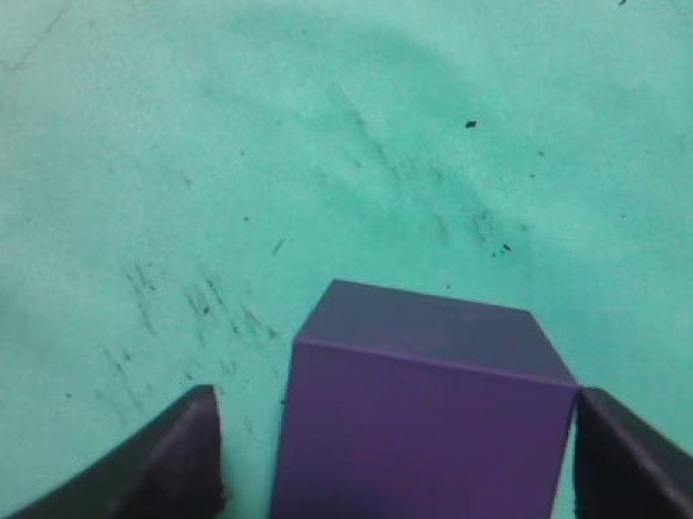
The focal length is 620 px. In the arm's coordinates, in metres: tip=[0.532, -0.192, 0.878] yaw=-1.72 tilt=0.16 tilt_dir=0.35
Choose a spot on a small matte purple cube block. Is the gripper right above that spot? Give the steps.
Small matte purple cube block: at (420, 450)
Where the gripper would land: (391, 380)
Gap right in the image ≈ 0.006 m
Gap up in the image ≈ -0.012 m
Image right, in the arm's axes = (cos(yaw), sin(yaw)) = (cos(-1.72), sin(-1.72)) = (-0.149, -0.989)
Image up, in the arm's axes = (-sin(yaw), cos(yaw)) = (0.989, -0.149)
Move = gap right × image right + gap up × image up = 0.006 × (-0.149, -0.989) + (-0.012) × (0.989, -0.149) = (-0.013, -0.004) m
Goal = tip + move = (0.532, -0.192) + (-0.013, -0.004) = (0.519, -0.196) m
Distance to move = √((-0.013)² + (-0.004)²) = 0.014 m
Lined up (within 0.02 m)? 0.014 < 0.02, so yes
